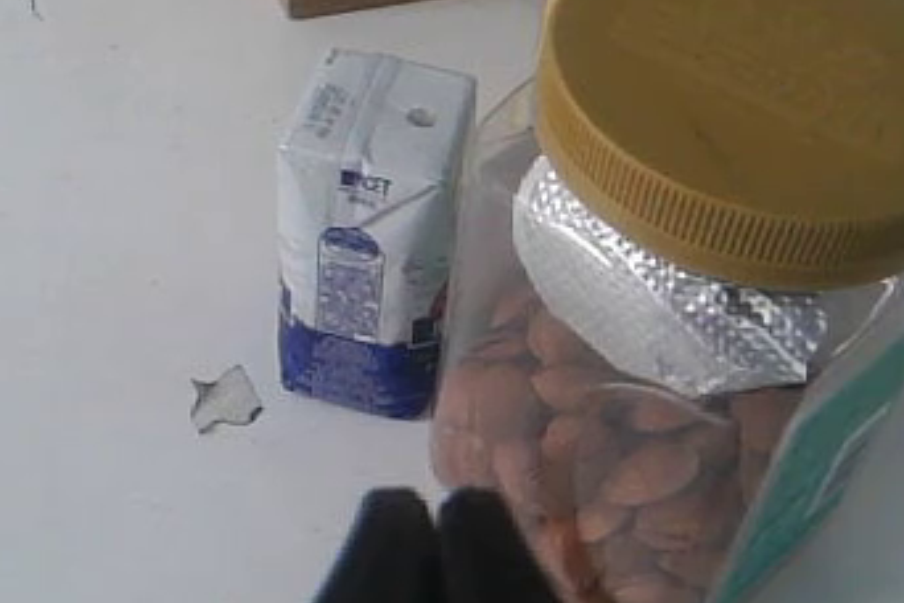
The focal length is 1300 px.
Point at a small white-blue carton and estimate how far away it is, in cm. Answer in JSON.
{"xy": [371, 228], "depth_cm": 32.7}
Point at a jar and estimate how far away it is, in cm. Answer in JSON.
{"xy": [736, 268], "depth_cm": 24.5}
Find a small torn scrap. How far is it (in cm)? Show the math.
Position in the image: (220, 395)
Endpoints: (190, 405), (257, 391)
Apparent size = √((257 - 190)² + (405 - 391)²) = 68 px
Physical size ≈ 2.0 cm
Distance = focal length · physical size / apparent size = 1300 · 2.0 / 68 = 38.2 cm
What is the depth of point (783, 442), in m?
0.270
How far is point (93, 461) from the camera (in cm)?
36.6
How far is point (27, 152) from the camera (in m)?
0.450
